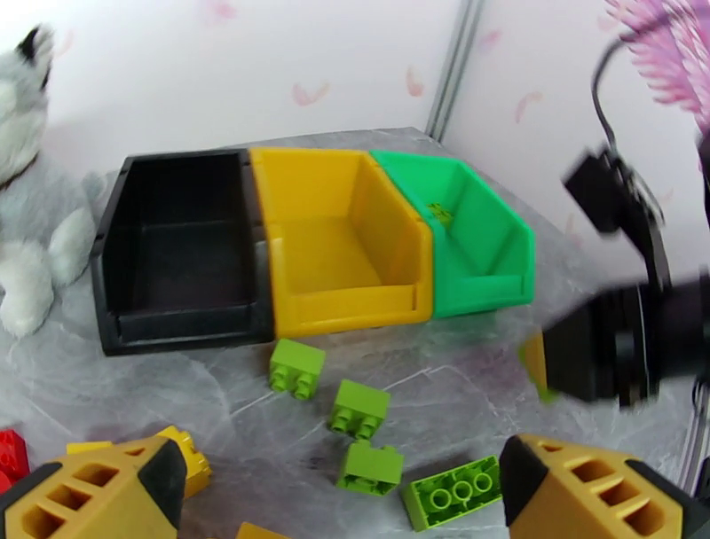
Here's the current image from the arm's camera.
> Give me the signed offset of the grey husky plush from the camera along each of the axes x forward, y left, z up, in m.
(0.218, 0.234, 0.041)
